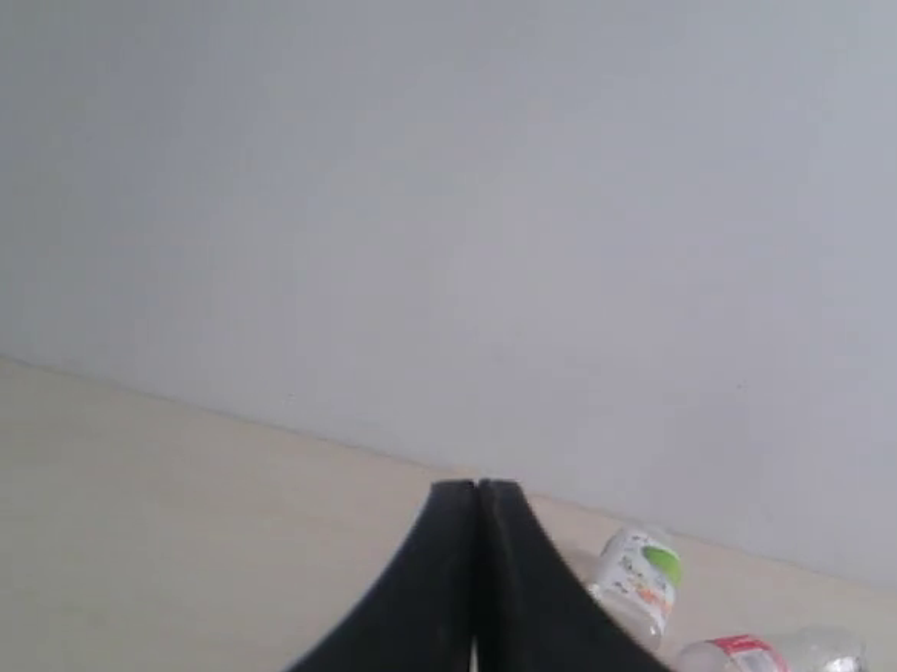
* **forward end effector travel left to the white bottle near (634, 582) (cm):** 33.0
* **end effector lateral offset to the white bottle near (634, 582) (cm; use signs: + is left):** -10.8
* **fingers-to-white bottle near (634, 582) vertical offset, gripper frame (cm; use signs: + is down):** 27.3
